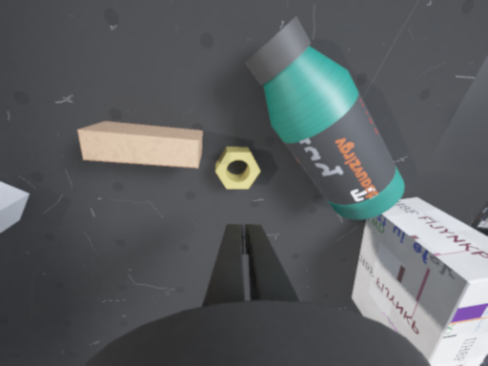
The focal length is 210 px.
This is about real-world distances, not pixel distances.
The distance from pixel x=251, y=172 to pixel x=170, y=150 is 53 millimeters.
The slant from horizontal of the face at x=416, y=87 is 0°.
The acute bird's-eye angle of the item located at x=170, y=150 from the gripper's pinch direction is 5°.
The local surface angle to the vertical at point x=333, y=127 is 84°.
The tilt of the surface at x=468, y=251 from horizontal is 90°.
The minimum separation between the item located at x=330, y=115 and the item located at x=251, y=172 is 21 millimeters.
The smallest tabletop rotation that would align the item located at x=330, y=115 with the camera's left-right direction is 51°.
